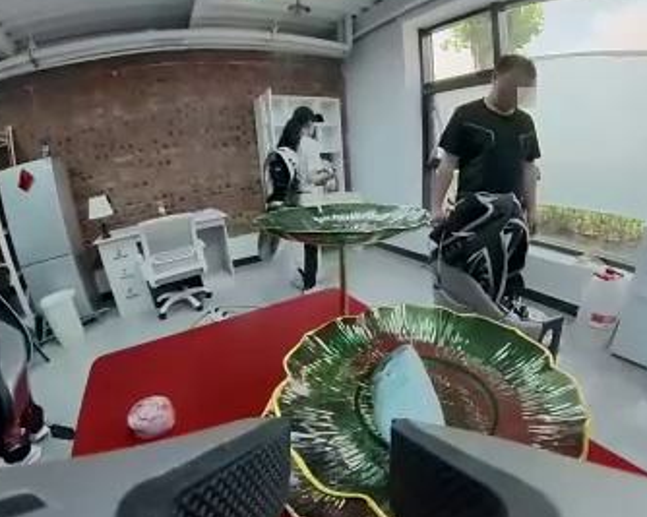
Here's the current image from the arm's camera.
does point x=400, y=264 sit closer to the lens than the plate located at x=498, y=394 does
Nope.
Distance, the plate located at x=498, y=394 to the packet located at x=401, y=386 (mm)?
Around 76 mm.
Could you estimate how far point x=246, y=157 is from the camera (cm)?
Maybe 335.7 cm.
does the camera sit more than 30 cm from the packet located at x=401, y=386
Nope.
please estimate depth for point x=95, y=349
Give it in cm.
About 194.0 cm from the camera.
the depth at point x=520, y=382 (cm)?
It's 17.0 cm away.
